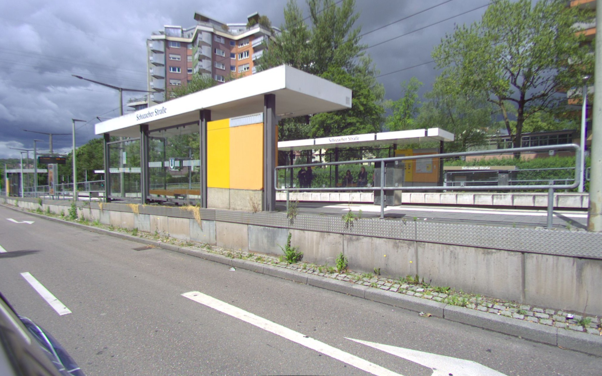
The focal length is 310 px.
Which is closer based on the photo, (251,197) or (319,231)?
(319,231)

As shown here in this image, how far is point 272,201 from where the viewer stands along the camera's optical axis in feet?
20.4

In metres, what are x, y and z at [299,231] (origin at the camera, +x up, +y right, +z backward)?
(-0.77, 0.07, -5.63)

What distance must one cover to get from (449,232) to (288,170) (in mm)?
3031

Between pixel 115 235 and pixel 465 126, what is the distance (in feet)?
109

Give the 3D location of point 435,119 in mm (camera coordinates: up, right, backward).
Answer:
(7600, 16072, -36245)

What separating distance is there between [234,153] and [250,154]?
1.80 feet

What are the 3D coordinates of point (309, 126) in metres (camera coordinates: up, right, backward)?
(6.86, 1.60, -36.72)

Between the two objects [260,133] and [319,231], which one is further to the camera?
[260,133]

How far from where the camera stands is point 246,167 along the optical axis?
6.66 meters

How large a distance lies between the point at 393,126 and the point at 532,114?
34.7 meters

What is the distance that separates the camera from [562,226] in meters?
3.34

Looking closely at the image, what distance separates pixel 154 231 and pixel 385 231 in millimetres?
7529

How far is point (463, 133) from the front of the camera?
34724 mm

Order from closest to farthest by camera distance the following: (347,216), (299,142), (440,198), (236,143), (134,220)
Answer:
1. (347,216)
2. (236,143)
3. (134,220)
4. (440,198)
5. (299,142)

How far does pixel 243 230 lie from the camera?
6.68 metres

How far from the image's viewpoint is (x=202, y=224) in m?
7.75

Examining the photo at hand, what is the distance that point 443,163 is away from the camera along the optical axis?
14.5m

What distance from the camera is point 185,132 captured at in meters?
12.0

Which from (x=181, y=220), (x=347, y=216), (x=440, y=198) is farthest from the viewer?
(x=440, y=198)

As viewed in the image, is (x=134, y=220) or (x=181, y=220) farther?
(x=134, y=220)

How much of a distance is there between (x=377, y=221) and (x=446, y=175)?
1133 cm

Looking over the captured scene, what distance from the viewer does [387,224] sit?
4510 mm
